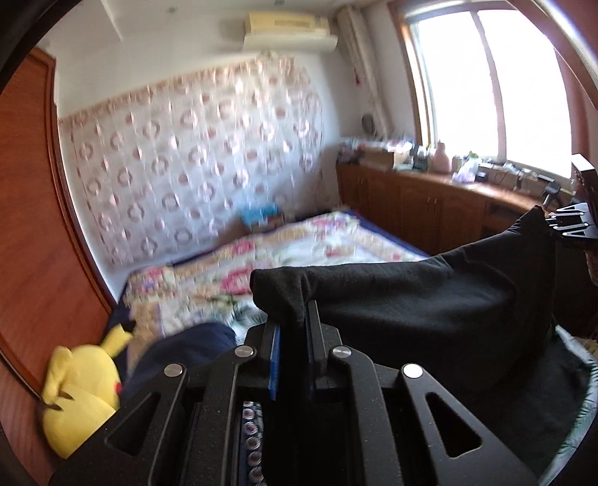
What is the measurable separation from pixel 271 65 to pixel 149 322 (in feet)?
6.823

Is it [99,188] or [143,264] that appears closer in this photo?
[99,188]

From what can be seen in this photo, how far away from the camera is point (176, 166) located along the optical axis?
5.140 feet

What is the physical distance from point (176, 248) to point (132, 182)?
2.230ft

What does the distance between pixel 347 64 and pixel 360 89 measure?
35.8 centimetres

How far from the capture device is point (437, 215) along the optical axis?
1321 millimetres

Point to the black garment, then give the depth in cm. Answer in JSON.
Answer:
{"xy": [429, 299], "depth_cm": 17.1}

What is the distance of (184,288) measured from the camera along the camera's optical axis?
0.988 m

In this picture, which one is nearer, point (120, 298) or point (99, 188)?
point (120, 298)

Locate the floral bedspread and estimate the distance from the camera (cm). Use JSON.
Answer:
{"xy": [299, 247], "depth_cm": 119.9}

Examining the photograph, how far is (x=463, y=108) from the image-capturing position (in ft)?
3.771

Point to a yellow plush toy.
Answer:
(79, 388)

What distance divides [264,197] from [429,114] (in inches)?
64.64

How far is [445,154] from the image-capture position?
1.300 metres

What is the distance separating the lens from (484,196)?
3.134ft

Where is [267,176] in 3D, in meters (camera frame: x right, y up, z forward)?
(-0.226, 0.651, 1.918)

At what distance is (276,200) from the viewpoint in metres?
2.021

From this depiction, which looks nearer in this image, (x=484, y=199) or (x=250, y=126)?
(x=484, y=199)

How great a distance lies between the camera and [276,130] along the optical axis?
5.841 feet

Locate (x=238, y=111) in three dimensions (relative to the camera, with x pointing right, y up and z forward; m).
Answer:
(-0.450, 1.141, 1.600)
